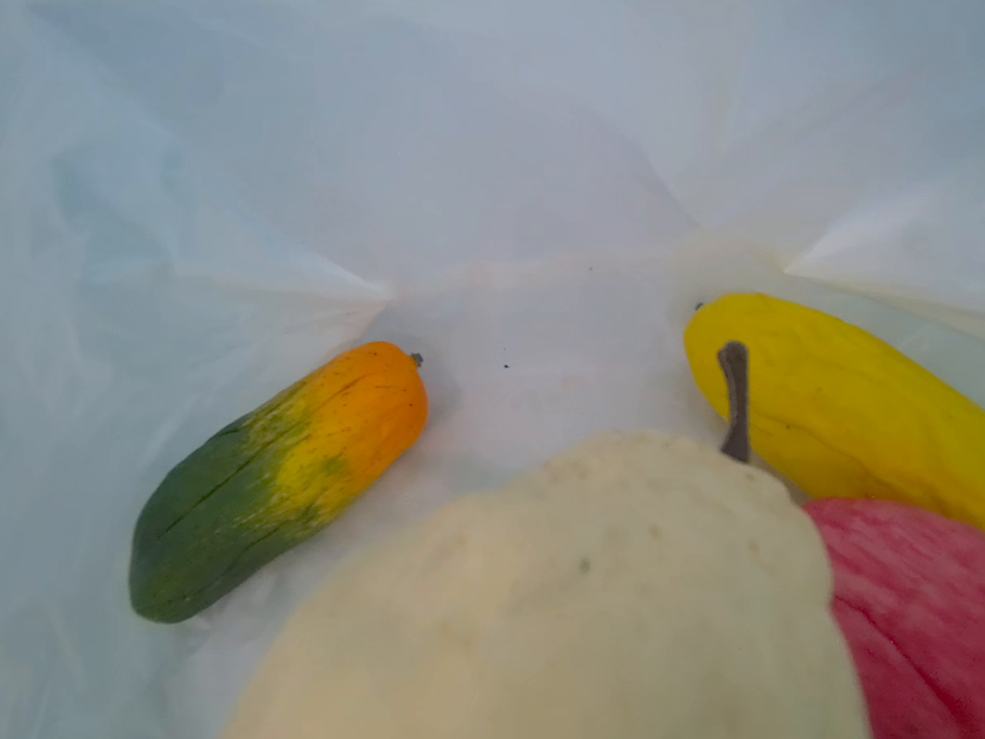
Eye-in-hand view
Is the fruit located at [289, 464] more than 0.04 metres in width?
yep
Depth estimate for the fruit located at [289, 464], please. (in meters)
0.196 metres
